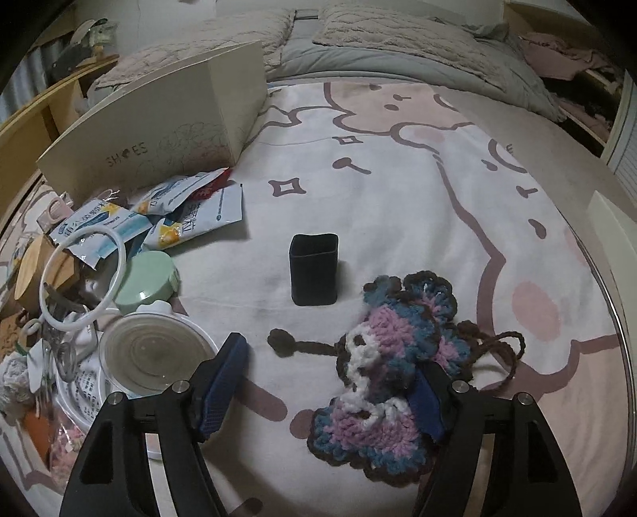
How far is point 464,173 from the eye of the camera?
0.650 feet

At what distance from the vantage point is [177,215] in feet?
0.511

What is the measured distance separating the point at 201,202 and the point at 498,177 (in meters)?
0.285

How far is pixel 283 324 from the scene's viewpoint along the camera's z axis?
122 mm

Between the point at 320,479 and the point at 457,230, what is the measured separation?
0.171 metres

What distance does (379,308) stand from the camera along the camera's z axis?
98 mm

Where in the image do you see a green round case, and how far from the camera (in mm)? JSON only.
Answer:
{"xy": [147, 282], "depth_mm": 119}

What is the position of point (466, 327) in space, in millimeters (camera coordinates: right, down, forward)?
(77, 29, 112)

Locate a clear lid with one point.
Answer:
[151, 354]

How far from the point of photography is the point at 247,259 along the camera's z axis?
14.4cm

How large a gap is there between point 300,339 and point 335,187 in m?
0.123

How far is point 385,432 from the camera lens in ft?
0.258

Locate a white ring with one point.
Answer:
(86,278)

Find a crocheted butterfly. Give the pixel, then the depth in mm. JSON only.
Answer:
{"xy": [394, 358], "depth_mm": 84}

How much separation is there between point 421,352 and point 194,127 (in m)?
0.241

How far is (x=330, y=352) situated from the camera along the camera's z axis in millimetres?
112

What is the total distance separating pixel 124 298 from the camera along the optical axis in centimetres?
10.9

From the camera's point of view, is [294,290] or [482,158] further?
[482,158]

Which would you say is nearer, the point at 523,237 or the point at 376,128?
the point at 523,237

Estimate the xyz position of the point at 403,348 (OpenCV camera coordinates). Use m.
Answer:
(0.031, 0.028, 0.085)

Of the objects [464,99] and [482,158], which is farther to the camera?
[464,99]

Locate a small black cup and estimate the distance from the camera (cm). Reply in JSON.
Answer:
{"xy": [313, 275], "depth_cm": 11.8}
